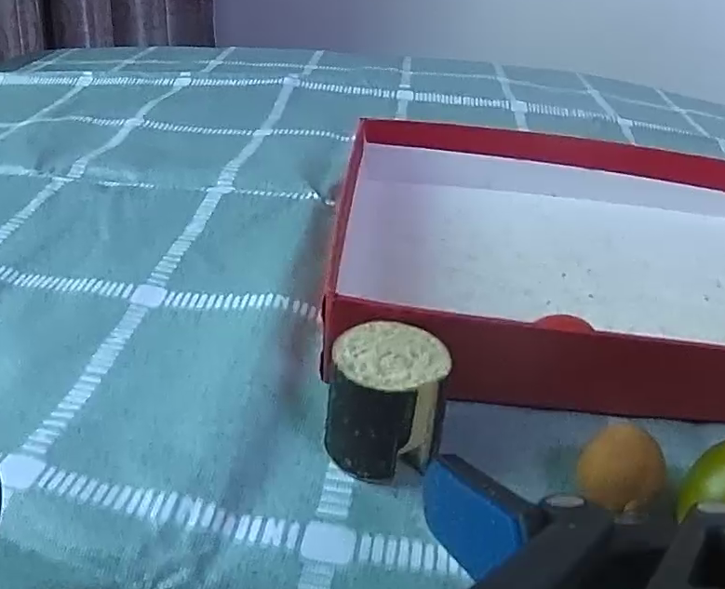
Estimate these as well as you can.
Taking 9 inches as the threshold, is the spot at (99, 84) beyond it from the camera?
yep
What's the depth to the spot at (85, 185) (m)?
0.354 meters
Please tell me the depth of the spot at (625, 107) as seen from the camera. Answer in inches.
22.9 inches
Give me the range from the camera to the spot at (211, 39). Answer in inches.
52.6 inches
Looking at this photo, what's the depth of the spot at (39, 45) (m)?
0.898 meters
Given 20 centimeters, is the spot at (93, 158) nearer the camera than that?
nope
